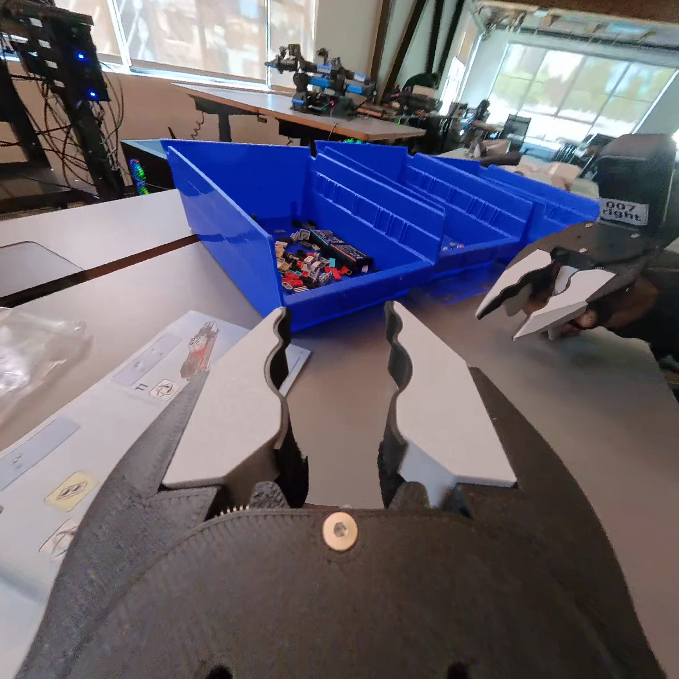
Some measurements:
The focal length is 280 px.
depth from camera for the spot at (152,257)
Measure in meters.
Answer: Approx. 0.34 m
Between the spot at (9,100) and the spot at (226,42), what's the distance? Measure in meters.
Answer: Approx. 2.08 m
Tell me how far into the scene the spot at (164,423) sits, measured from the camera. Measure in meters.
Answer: Approx. 0.08 m
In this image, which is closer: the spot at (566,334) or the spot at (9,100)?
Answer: The spot at (566,334)
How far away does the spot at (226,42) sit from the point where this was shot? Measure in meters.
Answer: Approx. 2.57 m
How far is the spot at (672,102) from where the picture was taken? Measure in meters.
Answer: Approx. 4.63 m
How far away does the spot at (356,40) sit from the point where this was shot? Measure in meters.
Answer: Approx. 3.91 m
